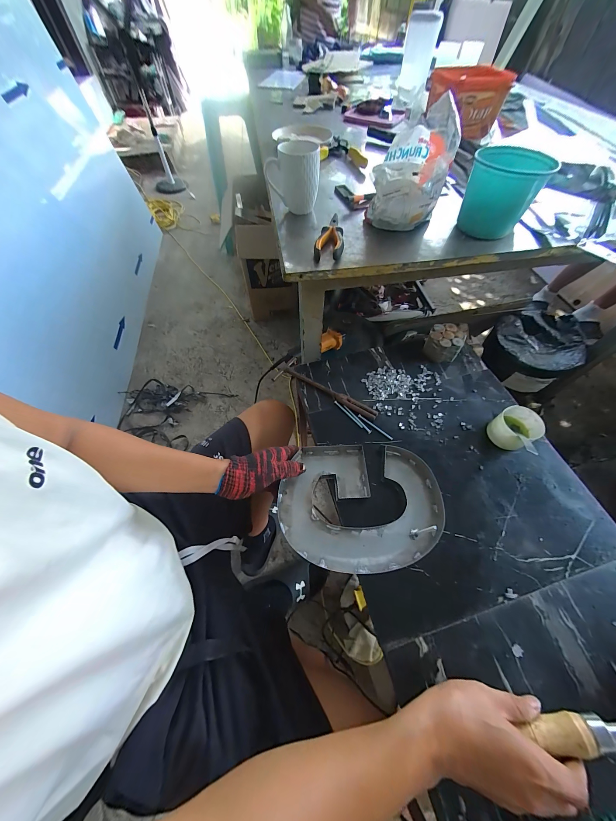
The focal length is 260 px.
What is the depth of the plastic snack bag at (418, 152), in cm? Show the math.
Edge pixels: (447, 91), (394, 231)
True size across the line of sight ≈ 27.2 cm
Apparent size = √((447 − 394)² + (231 − 91)²) = 150 px
Distance = focal length × true size ÷ apparent size = 260 × 27.2 ÷ 150 = 47.1 cm
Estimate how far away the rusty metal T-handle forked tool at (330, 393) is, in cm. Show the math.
Edge pixels: (279, 366), (376, 417)
True size across the line of sight ≈ 22.7 cm
Apparent size = √((376 − 279)² + (417 − 366)²) = 110 px
Distance = focal length × true size ÷ apparent size = 260 × 22.7 ÷ 110 = 53.7 cm
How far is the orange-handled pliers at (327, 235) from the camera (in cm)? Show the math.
Edge pixels: (335, 213), (335, 262)
True size across the line of sight ≈ 9.4 cm
Apparent size = 262 − 213 = 49 px
Distance = focal length × true size ÷ apparent size = 260 × 9.4 ÷ 49 = 49.9 cm
